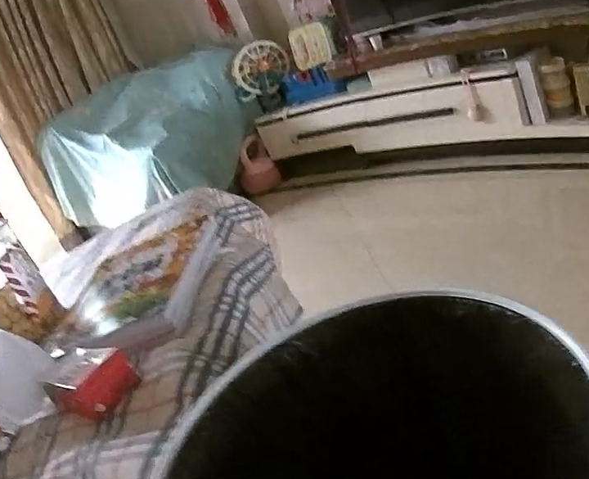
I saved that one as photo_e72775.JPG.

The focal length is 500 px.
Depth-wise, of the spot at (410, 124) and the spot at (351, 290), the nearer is the spot at (351, 290).
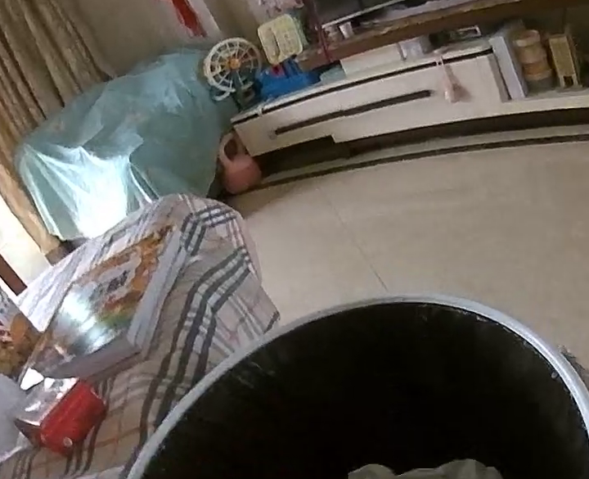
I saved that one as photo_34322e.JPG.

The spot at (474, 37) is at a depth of 1.44 metres.
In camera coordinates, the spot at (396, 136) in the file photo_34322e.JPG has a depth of 1.74 metres.
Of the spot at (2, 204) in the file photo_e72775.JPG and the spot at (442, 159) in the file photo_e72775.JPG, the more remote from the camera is the spot at (2, 204) in the file photo_e72775.JPG.
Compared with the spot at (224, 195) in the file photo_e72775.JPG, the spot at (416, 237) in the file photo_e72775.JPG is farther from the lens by 0.61 metres.
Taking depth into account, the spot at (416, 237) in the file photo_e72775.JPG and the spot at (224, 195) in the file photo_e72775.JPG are 0.76 metres apart.
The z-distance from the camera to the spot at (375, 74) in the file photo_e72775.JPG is 1.73 metres.
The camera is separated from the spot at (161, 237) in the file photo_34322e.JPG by 0.48 metres.
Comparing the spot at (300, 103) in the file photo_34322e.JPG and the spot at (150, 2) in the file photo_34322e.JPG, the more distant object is the spot at (150, 2) in the file photo_34322e.JPG.
